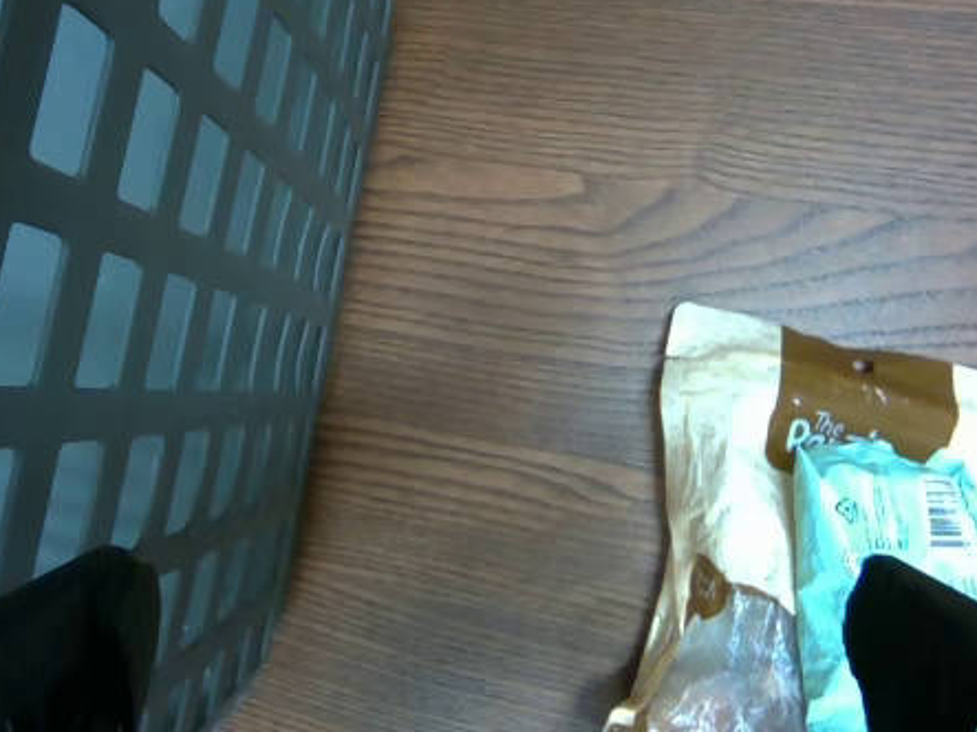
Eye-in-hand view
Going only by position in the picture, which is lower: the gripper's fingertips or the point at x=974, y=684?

the point at x=974, y=684

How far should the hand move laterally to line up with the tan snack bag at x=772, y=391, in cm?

10.9 cm right

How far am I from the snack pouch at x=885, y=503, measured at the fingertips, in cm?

around 20.6 cm

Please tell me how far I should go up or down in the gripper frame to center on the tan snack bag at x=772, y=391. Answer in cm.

6.6 cm down

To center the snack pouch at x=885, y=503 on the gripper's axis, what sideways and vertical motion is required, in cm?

13.8 cm right and 8.8 cm down

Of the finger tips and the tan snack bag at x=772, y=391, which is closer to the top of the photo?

the tan snack bag at x=772, y=391

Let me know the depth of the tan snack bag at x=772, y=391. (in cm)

around 27.2 cm

